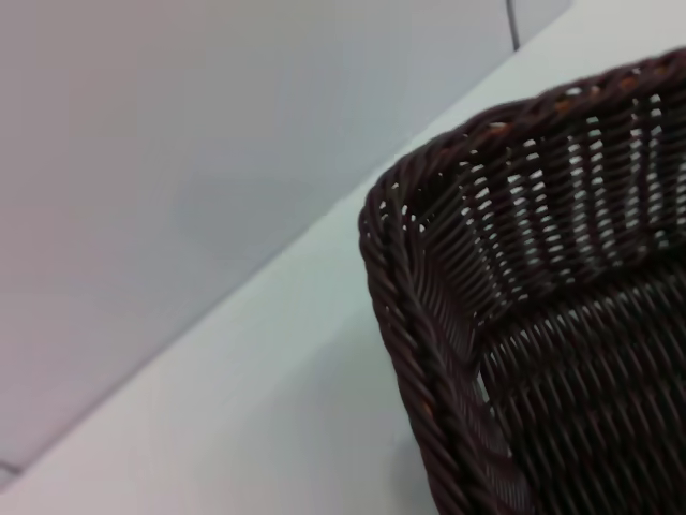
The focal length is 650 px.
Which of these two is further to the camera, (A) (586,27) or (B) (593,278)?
(A) (586,27)

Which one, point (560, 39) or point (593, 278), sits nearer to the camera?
point (593, 278)

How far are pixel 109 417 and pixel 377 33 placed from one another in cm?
36.7

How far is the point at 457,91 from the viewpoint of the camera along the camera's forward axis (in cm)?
58.6

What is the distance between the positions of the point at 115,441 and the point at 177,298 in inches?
4.73

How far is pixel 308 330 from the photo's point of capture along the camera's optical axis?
1.661 feet

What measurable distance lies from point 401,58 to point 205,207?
19.6 cm

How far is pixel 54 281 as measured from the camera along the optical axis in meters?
0.441

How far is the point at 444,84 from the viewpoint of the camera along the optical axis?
1.869 ft

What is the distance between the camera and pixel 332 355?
48.6 cm

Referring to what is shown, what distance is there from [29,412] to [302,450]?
0.212 metres

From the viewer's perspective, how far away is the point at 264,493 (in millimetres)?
442

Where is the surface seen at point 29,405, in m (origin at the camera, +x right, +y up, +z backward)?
(-0.227, -0.108, -0.490)

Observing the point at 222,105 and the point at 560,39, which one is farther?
the point at 560,39

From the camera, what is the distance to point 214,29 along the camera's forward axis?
1.340ft

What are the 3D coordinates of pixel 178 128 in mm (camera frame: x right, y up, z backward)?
(-104, 87, -433)

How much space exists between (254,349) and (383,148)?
0.673 feet

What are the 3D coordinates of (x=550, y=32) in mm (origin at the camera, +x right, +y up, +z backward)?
(200, 213, -616)

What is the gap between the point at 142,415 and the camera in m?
0.519

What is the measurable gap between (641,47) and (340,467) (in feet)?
1.409

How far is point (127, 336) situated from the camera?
510mm
